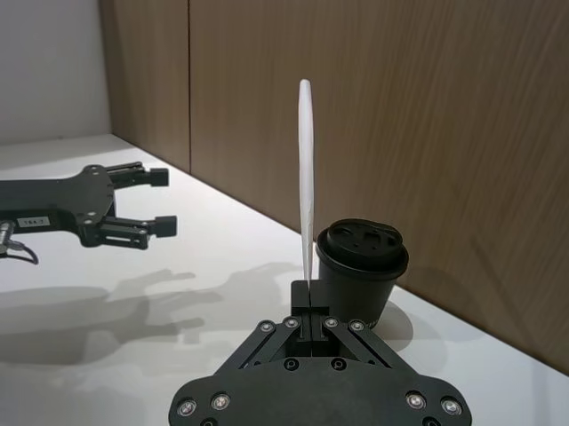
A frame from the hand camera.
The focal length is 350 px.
how far away is the plain pale wall at pixel (49, 72) from the camera in this shot
A) 816 mm
B) 1650 mm
C) 404 mm

A) 816 mm

is the spot at (313, 105) closer than 800 mm to the camera
A) Yes
B) No

A) Yes

Checking: how far is the spot at (68, 220) from my camera right now?
A) 597 mm
B) 275 mm

B) 275 mm

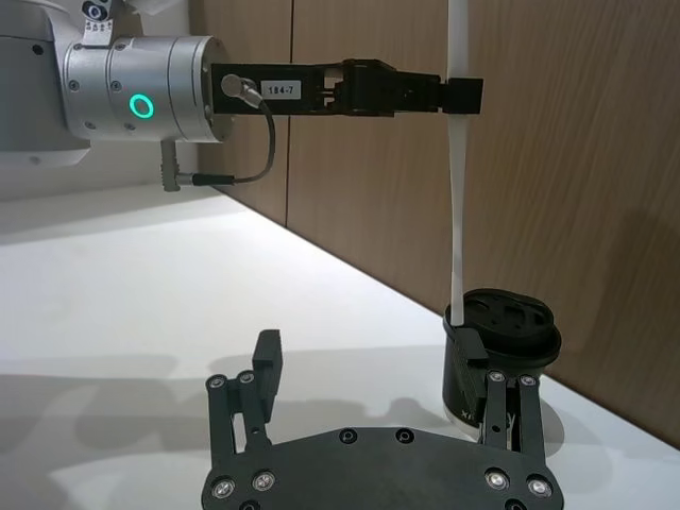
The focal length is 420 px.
how far away is the spot at (651, 201) from the camera in this shot
A) 330 mm
B) 182 mm

A) 330 mm

is the domed lid at pixel (512, 318) closer than 200 mm to the camera
A) Yes
B) No

B) No

Checking: how far is the spot at (17, 100) from my camera right now?
A) 1317 mm
B) 719 mm
C) 214 mm
D) 392 mm

C) 214 mm

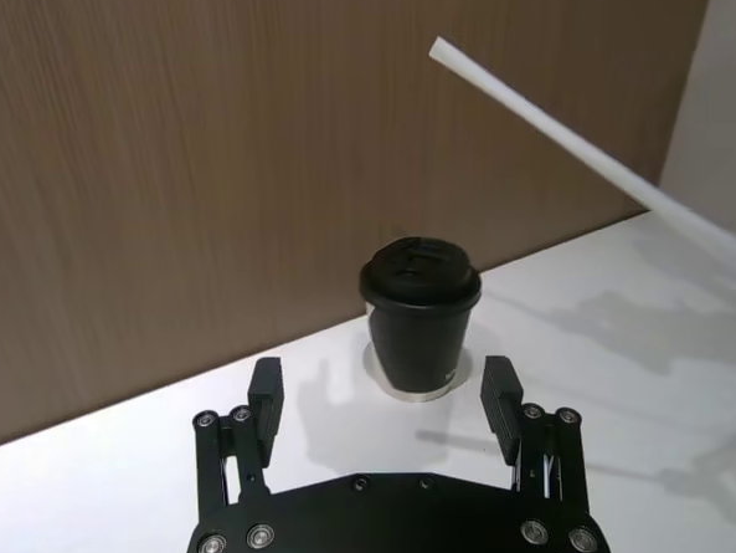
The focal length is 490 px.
how far away is the cup at pixel (420, 315) from the camera in this shot
A) 585 mm
B) 332 mm
C) 106 mm
D) 188 mm

B) 332 mm

is the spot at (636, 75) closer than 400 mm to the camera
A) No
B) Yes

A) No

Checking: how far is the spot at (729, 443) from my camera right now?
A) 313 mm
B) 217 mm

A) 313 mm

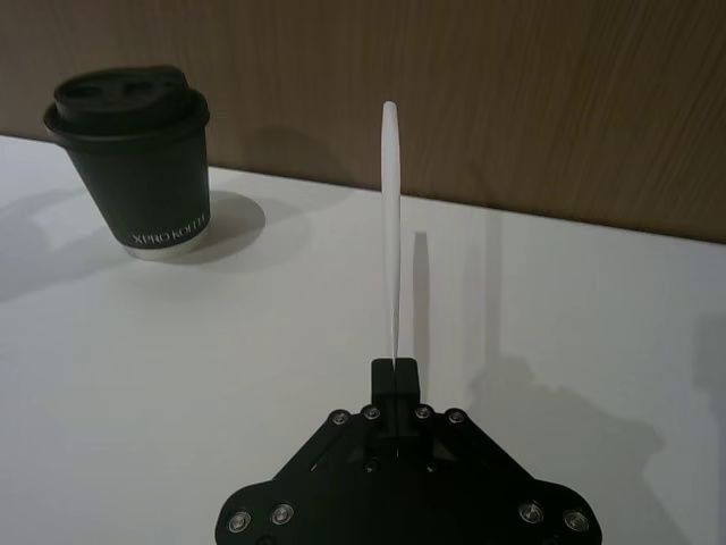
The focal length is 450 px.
how far away is the spot at (531, 176) from the camera in this shot
A) 231 mm
B) 365 mm

B) 365 mm

is the spot at (64, 288) closer than 330 mm to the camera
A) No
B) Yes

B) Yes

Checking: how far is the spot at (440, 98) from my camera right now?
A) 336 mm
B) 691 mm

A) 336 mm

